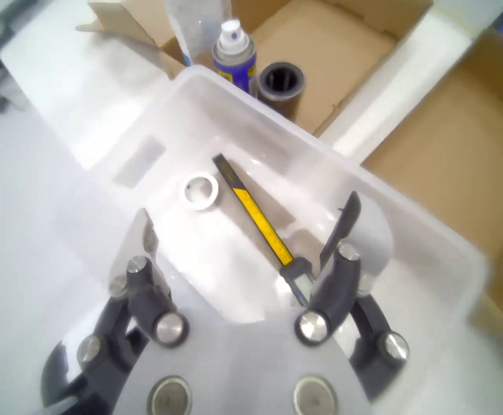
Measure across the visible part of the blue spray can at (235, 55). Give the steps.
Real span ~ 4.3 cm
Opposite edges: (212, 55), (256, 56)
Span in the image = sqrt((256 - 212)**2 + (56 - 55)**2) = 44 px
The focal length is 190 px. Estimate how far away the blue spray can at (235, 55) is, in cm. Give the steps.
Depth = focal length * real span / span in the image = 190 * 4.3 / 44 = 18.6 cm
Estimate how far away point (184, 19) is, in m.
0.168
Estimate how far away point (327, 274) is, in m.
0.074
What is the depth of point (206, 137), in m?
0.263
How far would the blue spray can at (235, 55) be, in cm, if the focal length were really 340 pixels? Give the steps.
Depth = focal length * real span / span in the image = 340 * 4.3 / 44 = 33.2 cm
